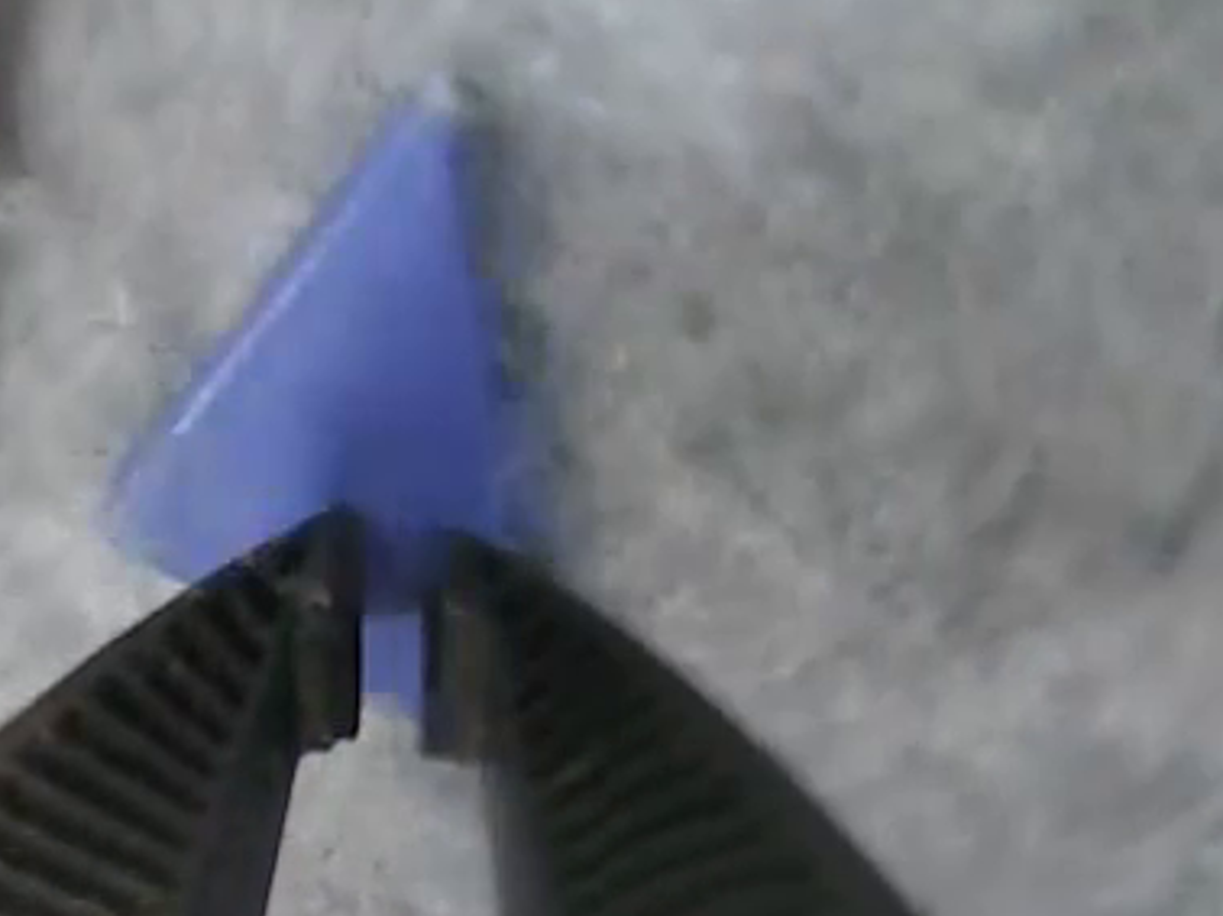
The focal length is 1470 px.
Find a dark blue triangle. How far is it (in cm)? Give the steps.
Pixel: (354, 393)
Edge pixels: (257, 308), (516, 460)
Apparent size = √((516 − 257)² + (460 − 308)²) = 300 px
Actual size ≈ 2.5 cm
Depth = focal length × actual size / apparent size = 1470 × 2.5 / 300 = 12.2 cm
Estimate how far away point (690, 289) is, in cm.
11.5
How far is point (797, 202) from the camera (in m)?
0.11
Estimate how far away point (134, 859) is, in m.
0.09
